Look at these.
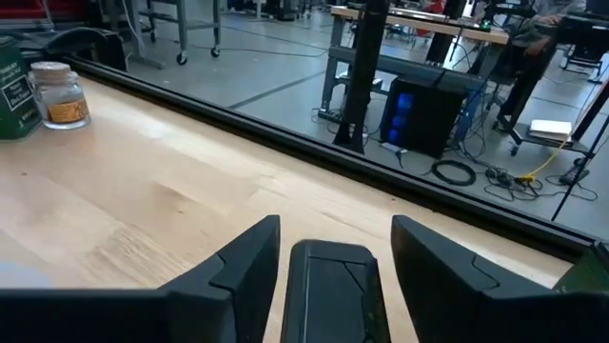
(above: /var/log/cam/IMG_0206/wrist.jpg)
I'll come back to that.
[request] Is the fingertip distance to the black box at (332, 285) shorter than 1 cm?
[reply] No
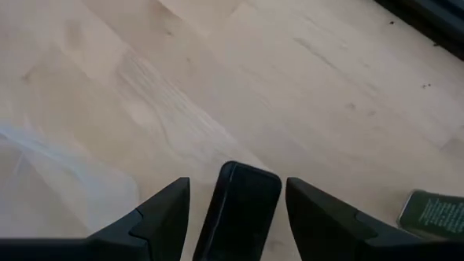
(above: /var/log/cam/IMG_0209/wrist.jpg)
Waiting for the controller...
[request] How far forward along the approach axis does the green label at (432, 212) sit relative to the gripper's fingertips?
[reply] Approximately 3.5 cm
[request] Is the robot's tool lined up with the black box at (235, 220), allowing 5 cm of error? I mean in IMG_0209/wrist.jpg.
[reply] Yes
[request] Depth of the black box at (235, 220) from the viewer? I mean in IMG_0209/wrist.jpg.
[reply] Approximately 12.1 cm
